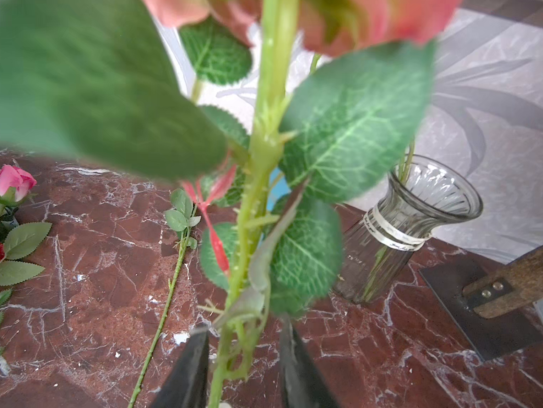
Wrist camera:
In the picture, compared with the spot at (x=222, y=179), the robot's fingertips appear lower.
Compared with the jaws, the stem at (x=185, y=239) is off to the left.
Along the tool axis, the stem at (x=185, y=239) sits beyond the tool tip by 10.9 inches.
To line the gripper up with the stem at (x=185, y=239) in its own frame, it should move 4.0 inches left and 6.3 inches down.
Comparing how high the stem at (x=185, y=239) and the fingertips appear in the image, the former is higher.
